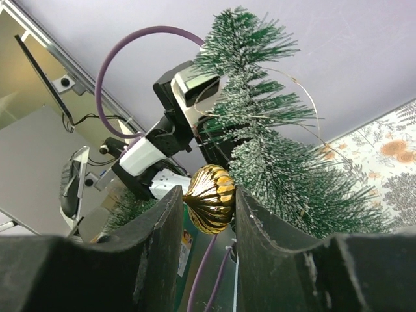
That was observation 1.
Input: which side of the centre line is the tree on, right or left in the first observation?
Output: right
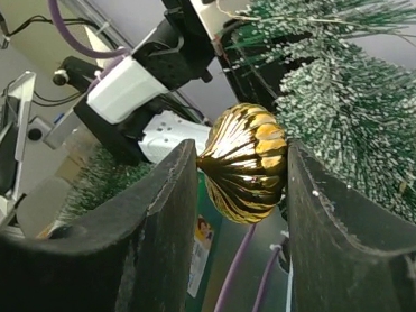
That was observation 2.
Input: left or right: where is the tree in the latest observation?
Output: right
